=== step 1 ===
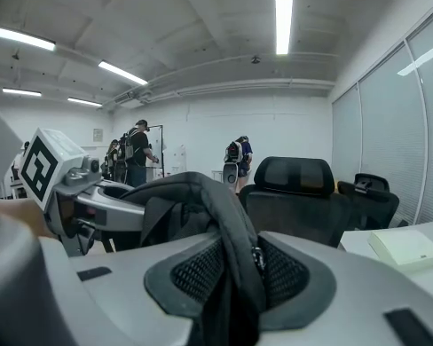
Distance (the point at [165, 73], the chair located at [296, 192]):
4.4 meters.
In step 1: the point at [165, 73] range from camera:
3.3 meters.
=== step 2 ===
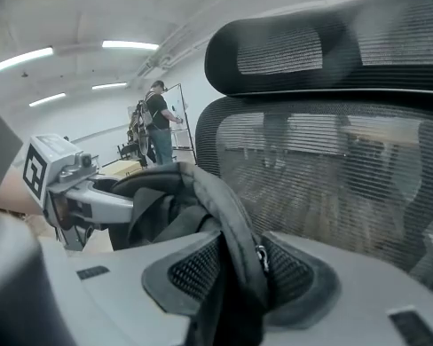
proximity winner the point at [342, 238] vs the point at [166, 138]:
The point at [342, 238].
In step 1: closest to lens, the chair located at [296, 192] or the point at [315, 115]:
The chair located at [296, 192].
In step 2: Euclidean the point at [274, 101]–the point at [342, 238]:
0.2 meters.
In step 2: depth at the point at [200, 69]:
3.1 meters.
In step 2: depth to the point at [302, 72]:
0.1 meters.
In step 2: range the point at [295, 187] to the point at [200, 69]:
4.2 meters.
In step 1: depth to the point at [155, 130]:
2.7 meters.
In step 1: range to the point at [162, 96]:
3.6 meters.
